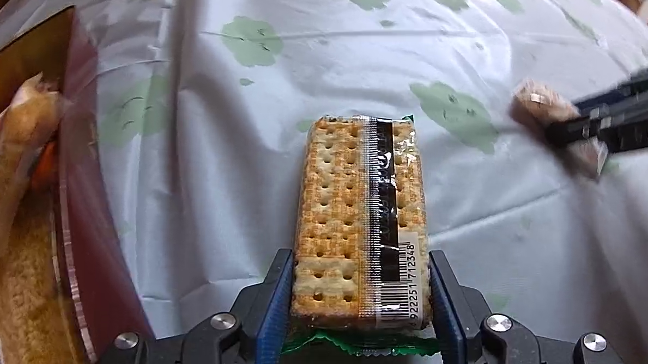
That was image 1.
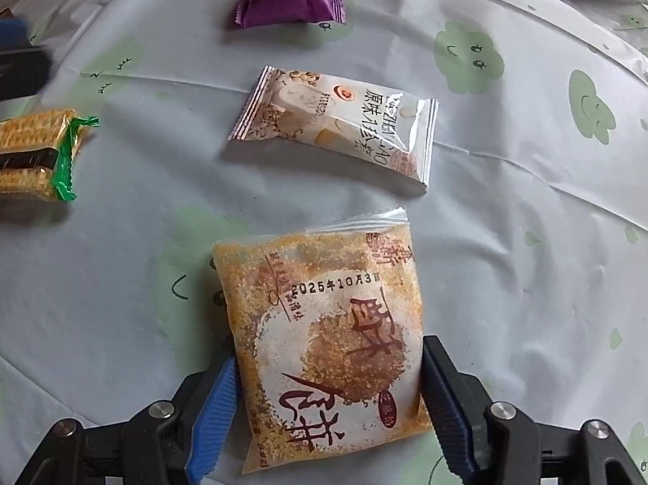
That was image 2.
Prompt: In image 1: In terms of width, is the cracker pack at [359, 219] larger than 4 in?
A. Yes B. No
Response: B

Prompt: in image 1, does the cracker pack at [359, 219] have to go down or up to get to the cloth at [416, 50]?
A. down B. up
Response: B

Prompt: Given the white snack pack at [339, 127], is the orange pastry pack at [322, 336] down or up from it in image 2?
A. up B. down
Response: B

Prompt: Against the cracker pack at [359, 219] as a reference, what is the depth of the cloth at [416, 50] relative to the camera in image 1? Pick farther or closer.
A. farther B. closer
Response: A

